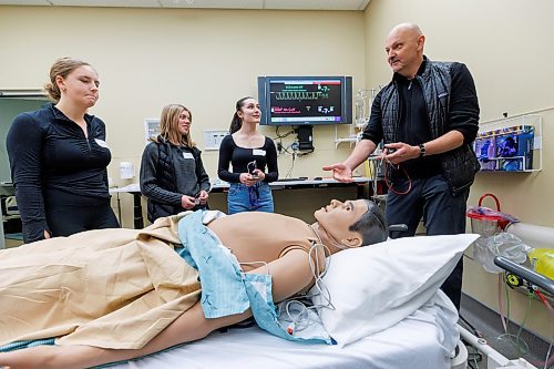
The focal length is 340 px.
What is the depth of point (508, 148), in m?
1.664
